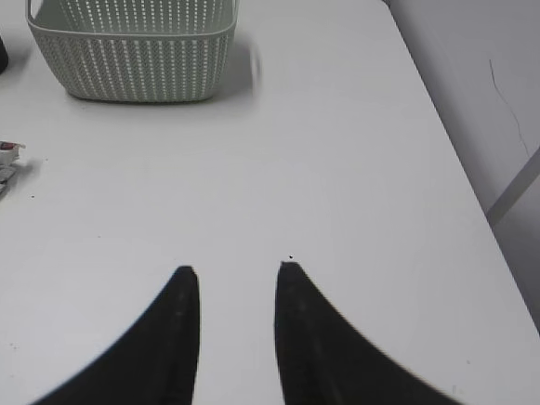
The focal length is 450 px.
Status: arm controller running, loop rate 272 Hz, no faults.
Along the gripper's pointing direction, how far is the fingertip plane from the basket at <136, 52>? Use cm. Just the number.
36.3
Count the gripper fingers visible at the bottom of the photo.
Two fingers
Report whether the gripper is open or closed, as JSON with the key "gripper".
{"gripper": "open"}
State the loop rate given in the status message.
272 Hz
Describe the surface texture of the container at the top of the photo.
Its sides have a woven-looking texture of small, repeating marks.
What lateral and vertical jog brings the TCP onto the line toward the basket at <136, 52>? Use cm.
left: 9.2, up: 2.6
